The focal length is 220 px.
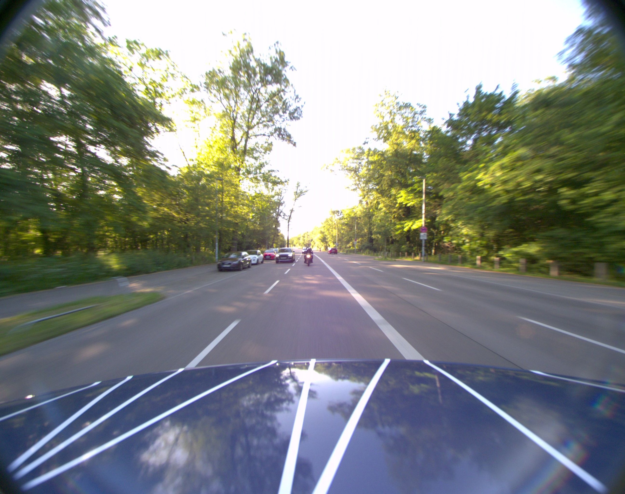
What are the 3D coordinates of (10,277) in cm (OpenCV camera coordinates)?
(-1022, 94, 739)

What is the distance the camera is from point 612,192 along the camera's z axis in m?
8.31

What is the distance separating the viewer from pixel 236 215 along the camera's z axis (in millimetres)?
25439

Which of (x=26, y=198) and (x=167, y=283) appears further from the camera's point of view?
(x=167, y=283)

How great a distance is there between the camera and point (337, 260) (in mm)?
25312

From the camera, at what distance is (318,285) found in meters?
9.41

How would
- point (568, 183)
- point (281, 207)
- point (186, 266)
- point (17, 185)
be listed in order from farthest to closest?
point (281, 207)
point (186, 266)
point (568, 183)
point (17, 185)

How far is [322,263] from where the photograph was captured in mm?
22315

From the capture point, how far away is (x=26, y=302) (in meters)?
7.02

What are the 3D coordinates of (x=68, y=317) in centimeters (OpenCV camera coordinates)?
(-616, 171, 552)

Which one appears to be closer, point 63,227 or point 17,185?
point 17,185

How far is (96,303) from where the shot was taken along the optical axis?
21.8 ft

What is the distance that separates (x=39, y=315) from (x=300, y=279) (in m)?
8.75

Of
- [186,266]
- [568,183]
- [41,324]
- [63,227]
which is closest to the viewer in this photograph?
[41,324]

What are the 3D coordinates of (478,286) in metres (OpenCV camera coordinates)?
(6.49, 1.45, 8.61)

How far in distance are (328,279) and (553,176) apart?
11345 mm

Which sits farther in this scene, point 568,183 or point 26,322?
point 568,183

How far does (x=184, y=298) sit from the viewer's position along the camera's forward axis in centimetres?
782

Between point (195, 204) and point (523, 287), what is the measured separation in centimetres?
2127

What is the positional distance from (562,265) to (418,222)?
46.0 feet

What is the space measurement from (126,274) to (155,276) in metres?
1.55

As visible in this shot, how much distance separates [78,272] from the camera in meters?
10.0

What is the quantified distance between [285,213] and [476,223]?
6197 centimetres
